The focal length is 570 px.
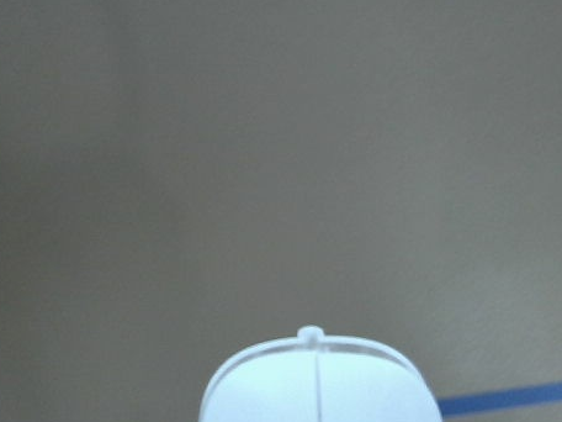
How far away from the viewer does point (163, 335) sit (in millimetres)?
249

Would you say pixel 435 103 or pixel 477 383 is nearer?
pixel 435 103

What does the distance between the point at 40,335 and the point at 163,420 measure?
6.6 centimetres

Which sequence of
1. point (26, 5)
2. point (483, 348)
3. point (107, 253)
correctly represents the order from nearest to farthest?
point (26, 5) < point (107, 253) < point (483, 348)

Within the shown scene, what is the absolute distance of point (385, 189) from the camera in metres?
0.252

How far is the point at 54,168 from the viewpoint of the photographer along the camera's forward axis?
0.755ft

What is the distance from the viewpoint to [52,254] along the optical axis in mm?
237

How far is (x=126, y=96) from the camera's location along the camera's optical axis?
22.8 centimetres

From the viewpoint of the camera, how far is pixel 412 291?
0.261m

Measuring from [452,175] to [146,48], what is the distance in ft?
0.466

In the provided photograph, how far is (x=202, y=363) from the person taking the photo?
25.2 cm

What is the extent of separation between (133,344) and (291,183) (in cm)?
9.8

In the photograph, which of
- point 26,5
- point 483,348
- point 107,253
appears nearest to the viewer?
point 26,5

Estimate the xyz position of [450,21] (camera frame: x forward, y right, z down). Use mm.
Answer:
(242, 72, -80)

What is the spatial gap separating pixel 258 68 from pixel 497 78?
105mm

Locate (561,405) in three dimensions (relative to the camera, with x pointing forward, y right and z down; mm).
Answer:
(278, 136, 94)

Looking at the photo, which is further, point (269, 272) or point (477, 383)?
point (477, 383)

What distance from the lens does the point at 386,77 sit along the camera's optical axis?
243 millimetres

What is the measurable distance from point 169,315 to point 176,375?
28mm

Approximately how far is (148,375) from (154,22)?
14.8 centimetres

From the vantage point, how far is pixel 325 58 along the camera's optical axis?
0.238m

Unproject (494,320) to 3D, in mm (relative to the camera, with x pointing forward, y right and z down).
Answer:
(269, 100, 51)
